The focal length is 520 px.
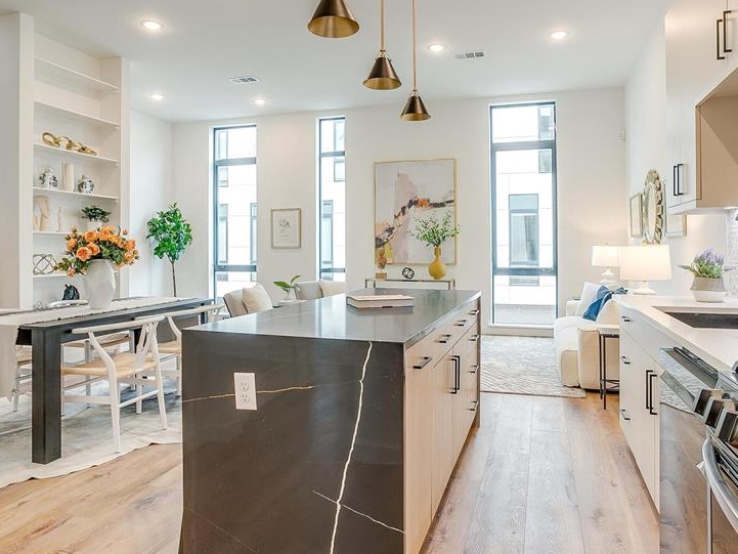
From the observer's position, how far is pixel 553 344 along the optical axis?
6.25 metres

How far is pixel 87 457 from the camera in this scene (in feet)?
9.98

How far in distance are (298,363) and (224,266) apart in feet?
23.3

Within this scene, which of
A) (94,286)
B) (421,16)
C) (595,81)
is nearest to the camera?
(94,286)

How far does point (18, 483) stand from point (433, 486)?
2.14 m

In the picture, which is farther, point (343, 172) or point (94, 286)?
point (343, 172)

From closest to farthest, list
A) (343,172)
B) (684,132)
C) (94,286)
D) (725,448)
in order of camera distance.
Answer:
(725,448) → (684,132) → (94,286) → (343,172)

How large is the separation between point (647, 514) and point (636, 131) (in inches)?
184

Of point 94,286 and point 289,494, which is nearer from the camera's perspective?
point 289,494

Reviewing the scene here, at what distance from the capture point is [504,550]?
6.65 feet

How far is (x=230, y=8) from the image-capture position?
4.35 metres

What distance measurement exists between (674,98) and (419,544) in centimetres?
259

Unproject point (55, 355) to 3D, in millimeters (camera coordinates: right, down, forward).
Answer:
(-1759, 440, 2992)

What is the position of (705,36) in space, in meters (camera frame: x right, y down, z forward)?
(1.47, -1.05, 2.17)

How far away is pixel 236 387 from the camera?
1.73 meters

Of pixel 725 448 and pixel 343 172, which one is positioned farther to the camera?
pixel 343 172

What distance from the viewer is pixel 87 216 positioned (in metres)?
5.42

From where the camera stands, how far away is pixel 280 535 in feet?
5.54

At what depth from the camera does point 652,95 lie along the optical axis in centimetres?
476

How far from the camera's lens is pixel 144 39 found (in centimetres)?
504

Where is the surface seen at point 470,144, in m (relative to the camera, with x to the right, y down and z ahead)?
(1.40, -1.82, 7.00)

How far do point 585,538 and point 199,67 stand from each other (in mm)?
5775

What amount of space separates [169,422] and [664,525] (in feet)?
10.2
